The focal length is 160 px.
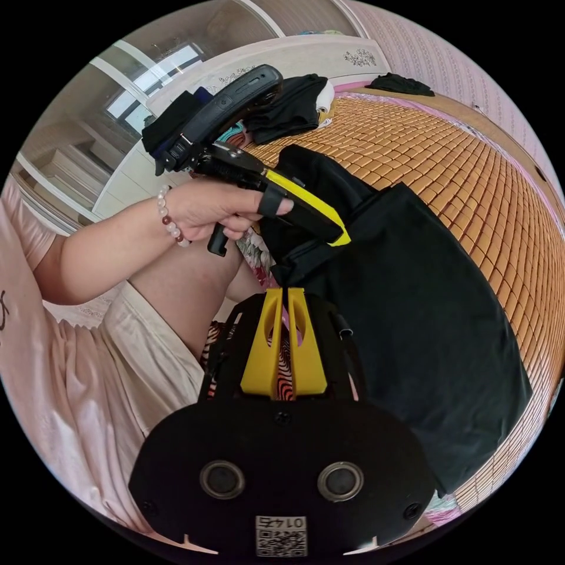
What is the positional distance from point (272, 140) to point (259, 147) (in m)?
0.057

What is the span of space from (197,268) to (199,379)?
184 millimetres

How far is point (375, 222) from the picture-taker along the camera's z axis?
191mm

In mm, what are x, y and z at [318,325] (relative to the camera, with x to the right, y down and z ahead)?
(19, 20, 86)

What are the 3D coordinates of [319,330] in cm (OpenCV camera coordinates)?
(1.9, 2.2, 8.3)

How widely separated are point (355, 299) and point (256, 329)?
0.134 m

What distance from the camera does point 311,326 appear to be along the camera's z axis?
86mm

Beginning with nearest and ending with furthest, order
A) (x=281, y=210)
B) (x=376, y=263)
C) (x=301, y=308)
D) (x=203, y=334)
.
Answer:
(x=301, y=308)
(x=281, y=210)
(x=376, y=263)
(x=203, y=334)

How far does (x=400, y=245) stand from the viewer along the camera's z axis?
170mm

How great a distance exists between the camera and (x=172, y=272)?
9.18 inches

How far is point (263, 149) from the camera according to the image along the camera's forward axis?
1.541ft

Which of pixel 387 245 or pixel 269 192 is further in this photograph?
pixel 387 245

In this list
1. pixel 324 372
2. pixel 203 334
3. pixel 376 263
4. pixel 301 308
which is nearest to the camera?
pixel 324 372

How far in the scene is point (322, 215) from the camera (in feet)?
0.464

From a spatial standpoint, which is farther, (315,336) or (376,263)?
(376,263)

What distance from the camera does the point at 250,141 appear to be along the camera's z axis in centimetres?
51.4

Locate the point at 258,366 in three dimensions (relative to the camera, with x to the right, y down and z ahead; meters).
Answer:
(-0.010, 0.034, 0.066)

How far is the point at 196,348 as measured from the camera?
229 mm

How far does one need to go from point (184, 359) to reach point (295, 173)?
1.199 feet

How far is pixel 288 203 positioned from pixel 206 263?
0.722 feet

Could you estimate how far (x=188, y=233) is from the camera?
0.157 metres

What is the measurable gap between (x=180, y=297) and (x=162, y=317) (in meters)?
0.044

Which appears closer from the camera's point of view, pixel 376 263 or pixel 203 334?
pixel 376 263
